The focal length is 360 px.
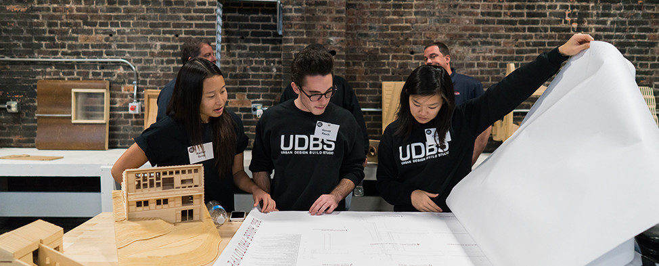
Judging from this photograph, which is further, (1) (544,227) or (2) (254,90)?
(2) (254,90)

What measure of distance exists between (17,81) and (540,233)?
465cm

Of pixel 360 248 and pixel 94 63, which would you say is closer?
pixel 360 248

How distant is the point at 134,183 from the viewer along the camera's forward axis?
1.12 m

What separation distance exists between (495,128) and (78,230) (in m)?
3.48

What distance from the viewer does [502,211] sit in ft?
3.39

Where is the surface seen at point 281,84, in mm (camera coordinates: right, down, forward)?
(-484, -494, 3701)

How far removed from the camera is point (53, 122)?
11.9ft

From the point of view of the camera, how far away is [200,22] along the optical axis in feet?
11.9

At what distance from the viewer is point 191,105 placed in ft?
4.83

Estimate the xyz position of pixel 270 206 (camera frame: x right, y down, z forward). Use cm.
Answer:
(-23, 29, 145)

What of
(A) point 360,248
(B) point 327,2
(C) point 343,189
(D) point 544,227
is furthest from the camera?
(B) point 327,2

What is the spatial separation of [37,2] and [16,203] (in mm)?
1950

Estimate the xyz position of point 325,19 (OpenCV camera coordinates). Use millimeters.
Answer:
(-35, -1063, 3412)

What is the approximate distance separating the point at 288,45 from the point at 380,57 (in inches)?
37.6

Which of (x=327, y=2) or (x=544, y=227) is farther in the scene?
(x=327, y=2)

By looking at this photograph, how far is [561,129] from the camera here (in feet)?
3.36

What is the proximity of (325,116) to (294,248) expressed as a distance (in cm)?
69

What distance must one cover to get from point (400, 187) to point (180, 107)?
0.98 metres

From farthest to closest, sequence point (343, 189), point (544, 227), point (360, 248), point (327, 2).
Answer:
point (327, 2)
point (343, 189)
point (360, 248)
point (544, 227)

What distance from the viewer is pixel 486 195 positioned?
3.74ft

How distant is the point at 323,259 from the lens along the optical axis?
1.02m

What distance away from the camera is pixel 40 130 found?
11.9 feet
